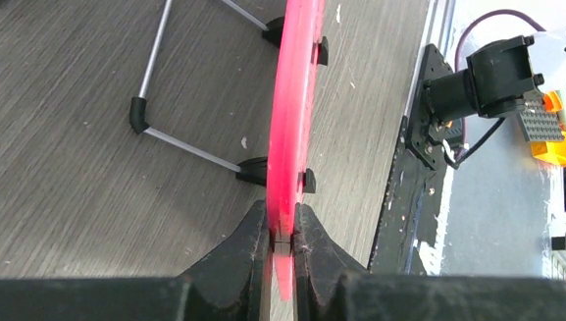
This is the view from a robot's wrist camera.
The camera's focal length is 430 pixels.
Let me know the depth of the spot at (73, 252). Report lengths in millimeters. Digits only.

261

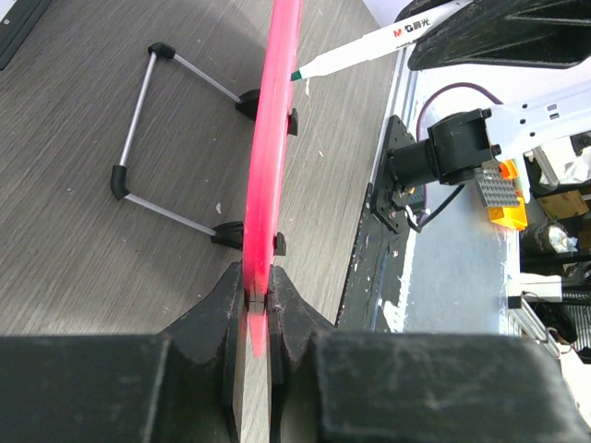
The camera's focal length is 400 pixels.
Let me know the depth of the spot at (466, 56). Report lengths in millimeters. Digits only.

178

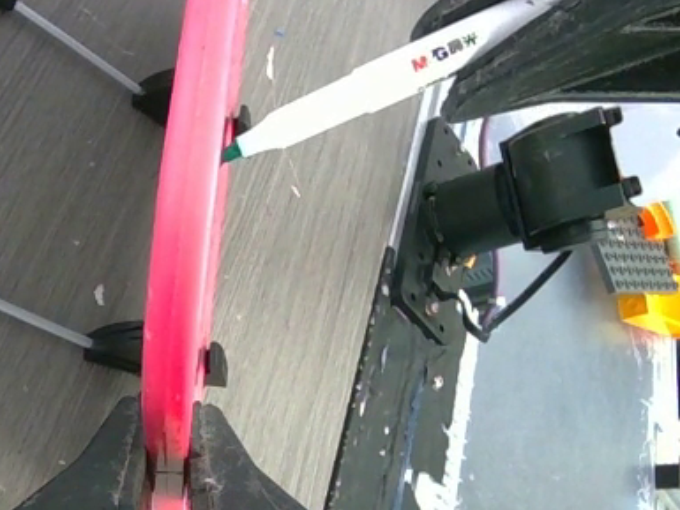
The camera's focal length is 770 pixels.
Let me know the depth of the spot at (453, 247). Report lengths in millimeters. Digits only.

622

